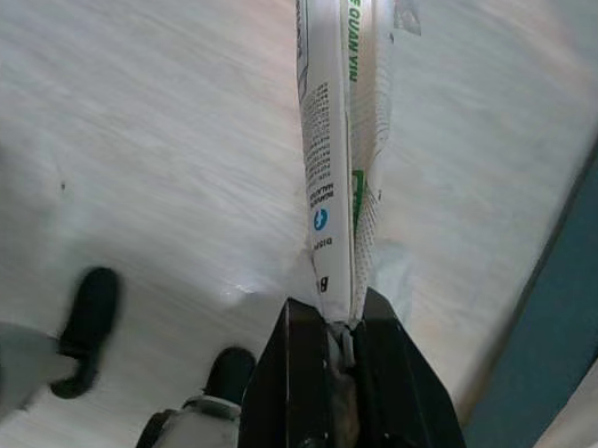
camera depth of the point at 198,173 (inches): 27.6
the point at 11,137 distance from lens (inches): 26.8
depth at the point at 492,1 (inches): 32.4
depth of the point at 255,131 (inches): 28.2
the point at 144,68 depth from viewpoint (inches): 27.9
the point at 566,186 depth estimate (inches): 30.0
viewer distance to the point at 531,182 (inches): 30.0
